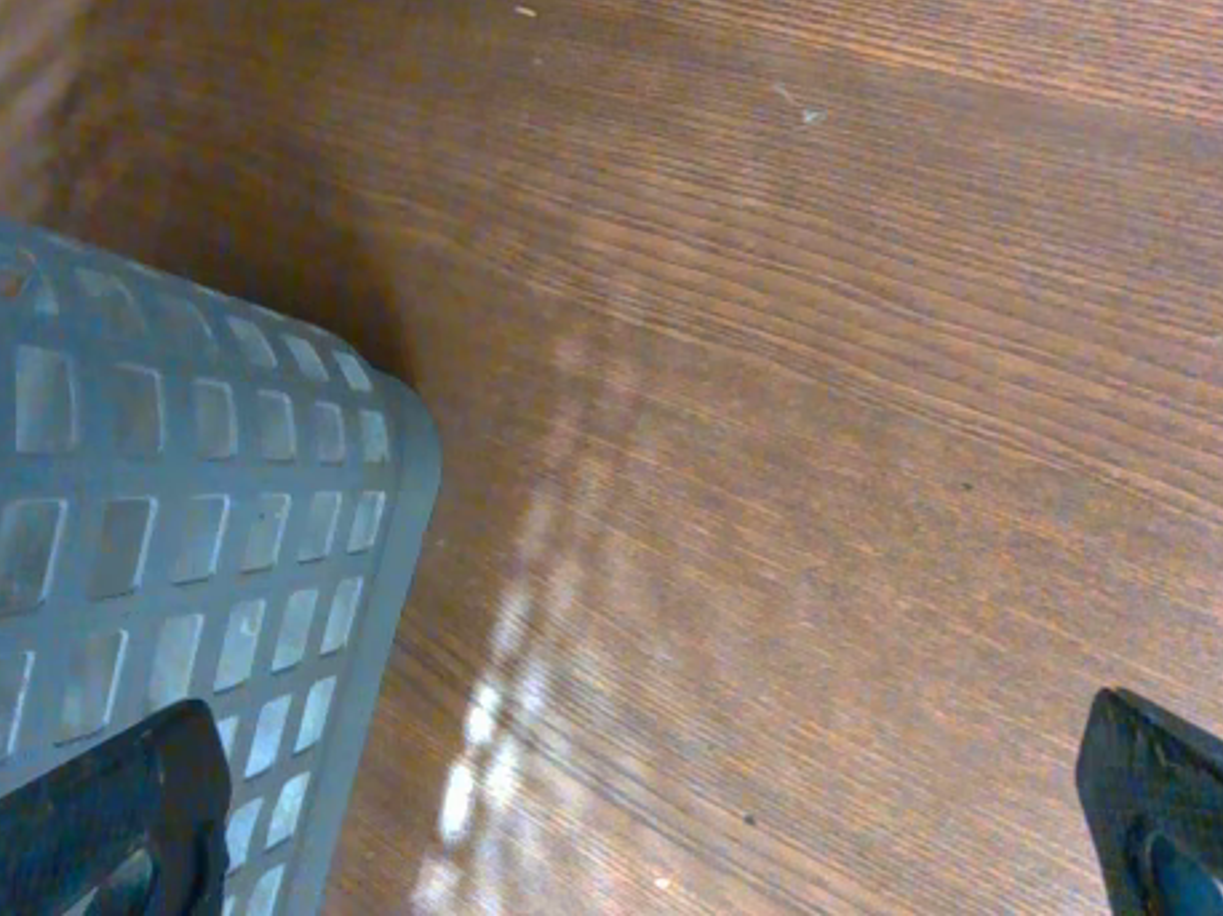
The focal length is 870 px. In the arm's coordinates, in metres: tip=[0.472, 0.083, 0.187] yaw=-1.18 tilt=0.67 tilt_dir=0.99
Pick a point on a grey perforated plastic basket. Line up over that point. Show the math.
Grey perforated plastic basket: at (118, 466)
Where the gripper would land: (908, 594)
Gap right in the image ~ -0.153 m
Gap up in the image ~ 0.035 m
Image right, in the arm's axes = (cos(yaw), sin(yaw)) = (cos(-1.18), sin(-1.18)) = (0.381, -0.925)
Image up, in the arm's axes = (-sin(yaw), cos(yaw)) = (0.925, 0.381)
Move = gap right * image right + gap up * image up = -0.153 * (0.381, -0.925) + 0.035 * (0.925, 0.381) = (-0.026, 0.155) m
New position = tip + move = (0.472, 0.083) + (-0.026, 0.155) = (0.446, 0.238) m
Distance to move = sqrt((-0.026)**2 + 0.155**2) = 0.157 m
Lined up before moving (within 0.02 m)? 0.157 >= 0.02, so no
